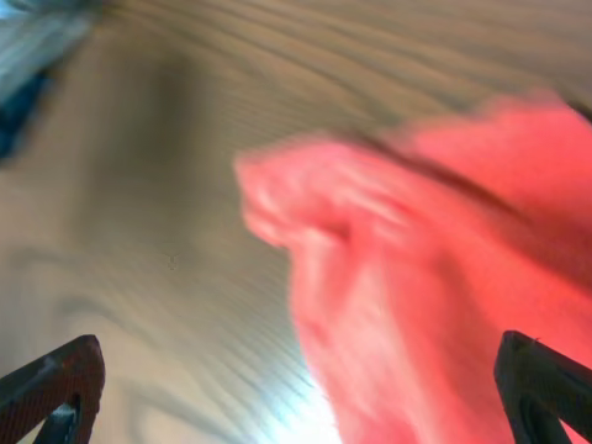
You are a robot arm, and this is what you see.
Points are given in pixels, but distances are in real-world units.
<question>Straight-line distance, pixel (342, 258) to pixel (424, 412)?</question>
<answer>~7.5 centimetres</answer>
<question>In this picture, how far from the camera is pixel (563, 167)?</question>
<answer>~15.6 centimetres</answer>
<question>In terms of depth, which comes first from the camera: pixel (342, 258) or pixel (424, 412)?</question>
<answer>pixel (424, 412)</answer>
